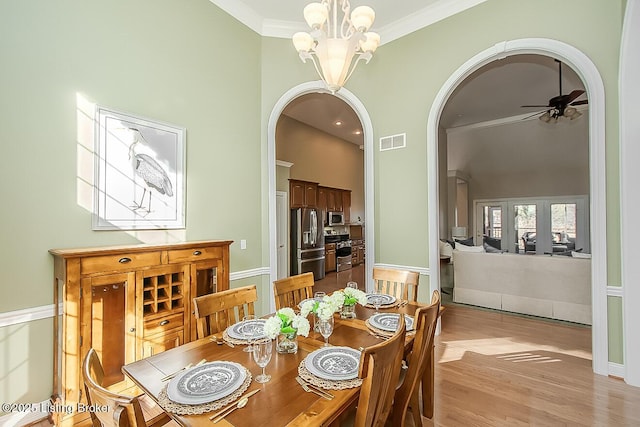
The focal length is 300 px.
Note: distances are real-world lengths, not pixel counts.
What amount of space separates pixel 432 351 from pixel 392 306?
16.3 inches

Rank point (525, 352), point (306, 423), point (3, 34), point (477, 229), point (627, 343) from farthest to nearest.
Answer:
point (477, 229) → point (525, 352) → point (627, 343) → point (3, 34) → point (306, 423)

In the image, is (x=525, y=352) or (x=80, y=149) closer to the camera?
(x=80, y=149)

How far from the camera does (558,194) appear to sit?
902 centimetres

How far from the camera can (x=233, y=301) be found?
6.68ft

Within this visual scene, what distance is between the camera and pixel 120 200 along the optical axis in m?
2.56

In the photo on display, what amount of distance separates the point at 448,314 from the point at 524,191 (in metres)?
7.23

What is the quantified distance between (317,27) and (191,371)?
2.27m

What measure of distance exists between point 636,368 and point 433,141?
285cm

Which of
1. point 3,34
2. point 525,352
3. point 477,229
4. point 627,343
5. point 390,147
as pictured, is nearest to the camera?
point 3,34

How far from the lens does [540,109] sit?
724cm

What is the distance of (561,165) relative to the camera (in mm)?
8750

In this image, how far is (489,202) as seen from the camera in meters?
10.4

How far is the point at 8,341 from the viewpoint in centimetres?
202

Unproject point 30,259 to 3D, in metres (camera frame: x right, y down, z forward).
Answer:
(-2.05, 0.33, 2.10)

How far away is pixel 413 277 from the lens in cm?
268

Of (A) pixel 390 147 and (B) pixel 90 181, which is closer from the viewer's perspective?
(B) pixel 90 181

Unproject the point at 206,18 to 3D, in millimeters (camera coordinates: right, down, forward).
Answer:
(-1257, -2159, 3295)

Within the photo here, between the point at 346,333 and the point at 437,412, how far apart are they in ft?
3.84

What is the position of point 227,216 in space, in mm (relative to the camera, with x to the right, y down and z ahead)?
(-1076, 35, 3463)

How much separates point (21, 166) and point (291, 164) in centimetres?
485

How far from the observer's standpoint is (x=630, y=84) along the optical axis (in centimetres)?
263
